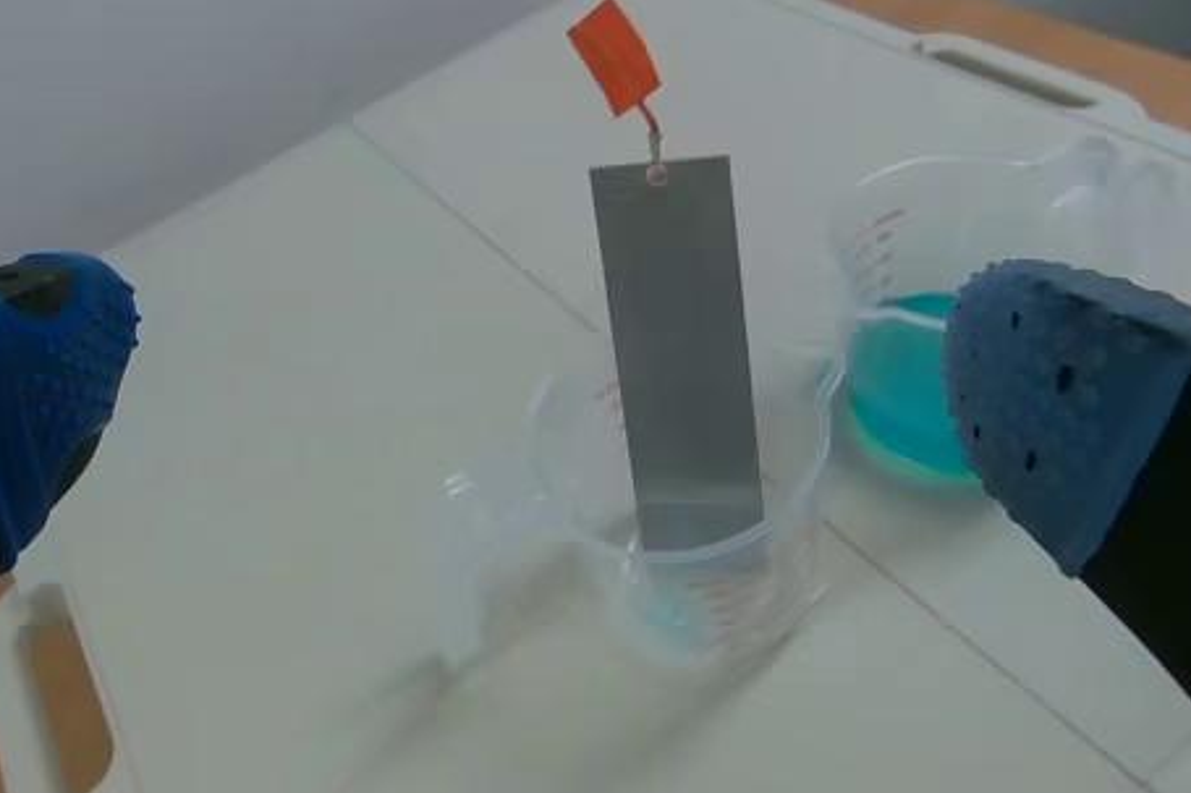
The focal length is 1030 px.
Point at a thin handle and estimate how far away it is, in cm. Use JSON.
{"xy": [1027, 77], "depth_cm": 53.3}
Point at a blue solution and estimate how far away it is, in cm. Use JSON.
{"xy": [899, 399], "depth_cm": 36.9}
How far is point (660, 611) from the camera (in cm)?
36.1
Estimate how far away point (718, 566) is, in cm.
34.6
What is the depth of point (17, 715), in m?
0.40
